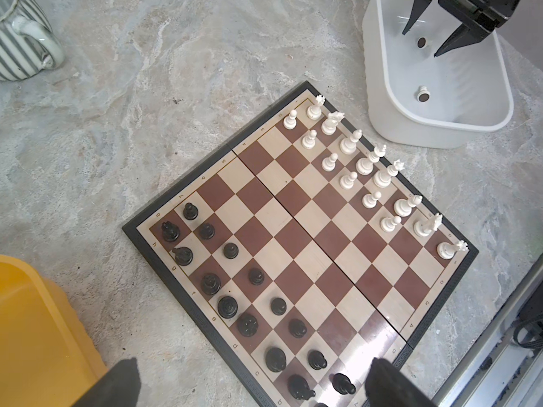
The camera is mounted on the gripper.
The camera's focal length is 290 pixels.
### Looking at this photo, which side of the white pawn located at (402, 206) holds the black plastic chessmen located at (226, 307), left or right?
Left.

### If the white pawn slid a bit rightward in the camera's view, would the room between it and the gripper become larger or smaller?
Larger.

